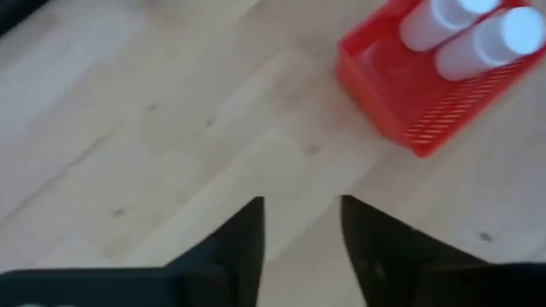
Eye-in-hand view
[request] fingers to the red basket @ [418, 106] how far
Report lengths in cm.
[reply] 22.1 centimetres from the fingertips.
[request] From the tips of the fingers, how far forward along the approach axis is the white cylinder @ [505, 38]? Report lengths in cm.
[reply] Close to 12.7 centimetres.
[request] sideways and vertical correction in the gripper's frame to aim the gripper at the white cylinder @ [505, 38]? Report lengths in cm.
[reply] Move the gripper 16.2 centimetres to the right and 6.8 centimetres up.
